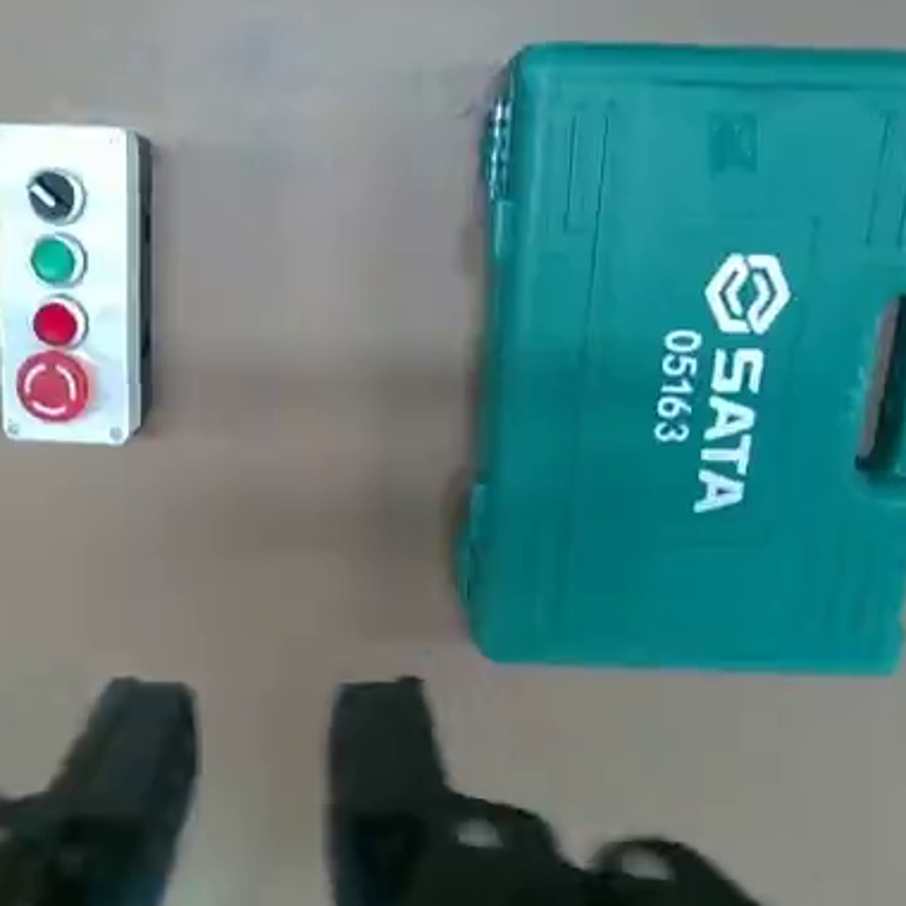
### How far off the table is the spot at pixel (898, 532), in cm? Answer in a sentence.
Relative to the table, the height of the spot at pixel (898, 532) is 7.1 centimetres.

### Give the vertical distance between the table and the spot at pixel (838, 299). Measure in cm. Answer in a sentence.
Measured up from the table, the spot at pixel (838, 299) is at 7.3 centimetres.

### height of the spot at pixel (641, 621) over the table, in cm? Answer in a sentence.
The spot at pixel (641, 621) is 7.4 centimetres above the table.

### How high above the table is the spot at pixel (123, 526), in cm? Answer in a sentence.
Relative to the table, the height of the spot at pixel (123, 526) is 0.0 centimetres.

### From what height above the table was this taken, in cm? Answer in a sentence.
The camera is 56.2 centimetres above the table.

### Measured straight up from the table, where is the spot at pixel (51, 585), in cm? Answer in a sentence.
Measured up from the table, the spot at pixel (51, 585) is at 0.0 centimetres.

